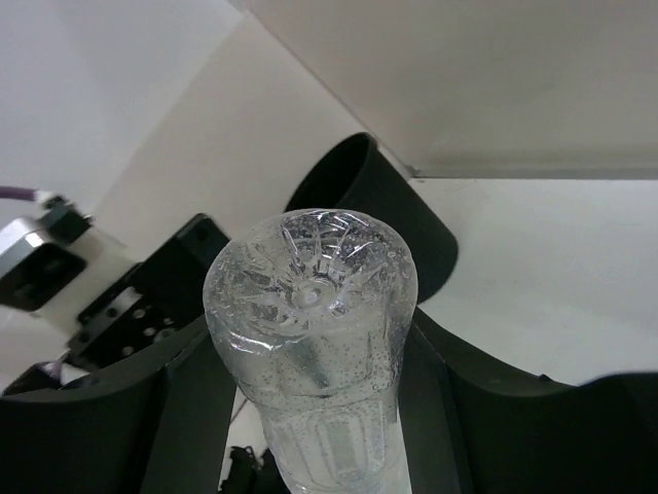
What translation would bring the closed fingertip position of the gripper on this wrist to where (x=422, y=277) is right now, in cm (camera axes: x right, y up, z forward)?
(16.6, -2.9, 57.1)

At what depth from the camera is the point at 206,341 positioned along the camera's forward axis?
106 millimetres

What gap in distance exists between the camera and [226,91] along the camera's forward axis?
34.93 inches

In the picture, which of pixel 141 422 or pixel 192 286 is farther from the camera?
pixel 192 286

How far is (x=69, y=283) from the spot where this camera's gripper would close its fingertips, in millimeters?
168

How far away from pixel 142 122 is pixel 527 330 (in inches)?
31.67

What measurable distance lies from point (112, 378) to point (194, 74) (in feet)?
2.976

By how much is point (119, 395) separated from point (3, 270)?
188 mm

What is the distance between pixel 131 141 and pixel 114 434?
88.8cm

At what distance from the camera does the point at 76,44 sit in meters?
0.758

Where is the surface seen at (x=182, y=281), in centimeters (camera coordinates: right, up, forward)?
(-9.0, -1.9, 24.7)

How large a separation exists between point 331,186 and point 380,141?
1.074 ft

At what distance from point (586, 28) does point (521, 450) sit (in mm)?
564

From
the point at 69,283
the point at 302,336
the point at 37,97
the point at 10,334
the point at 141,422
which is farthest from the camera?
the point at 10,334

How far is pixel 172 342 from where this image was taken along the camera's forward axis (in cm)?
10.0

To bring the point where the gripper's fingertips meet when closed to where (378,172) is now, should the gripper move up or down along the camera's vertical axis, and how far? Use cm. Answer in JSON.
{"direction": "up", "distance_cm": 13.9}

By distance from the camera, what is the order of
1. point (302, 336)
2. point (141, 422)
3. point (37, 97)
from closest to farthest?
point (141, 422)
point (302, 336)
point (37, 97)

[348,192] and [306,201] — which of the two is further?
[306,201]

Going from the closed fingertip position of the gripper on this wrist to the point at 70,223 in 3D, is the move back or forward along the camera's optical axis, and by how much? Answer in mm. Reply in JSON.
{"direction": "forward", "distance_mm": 67}

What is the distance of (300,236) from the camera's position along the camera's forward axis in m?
0.138

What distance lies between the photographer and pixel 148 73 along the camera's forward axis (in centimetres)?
81.8

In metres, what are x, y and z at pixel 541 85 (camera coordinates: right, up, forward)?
(0.302, 0.235, 0.578)

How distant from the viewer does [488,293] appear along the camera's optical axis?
0.654 metres

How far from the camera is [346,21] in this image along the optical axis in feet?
2.381

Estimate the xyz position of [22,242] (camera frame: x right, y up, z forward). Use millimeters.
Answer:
(-155, 4, 201)

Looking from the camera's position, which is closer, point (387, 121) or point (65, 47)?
point (65, 47)

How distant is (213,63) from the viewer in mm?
864
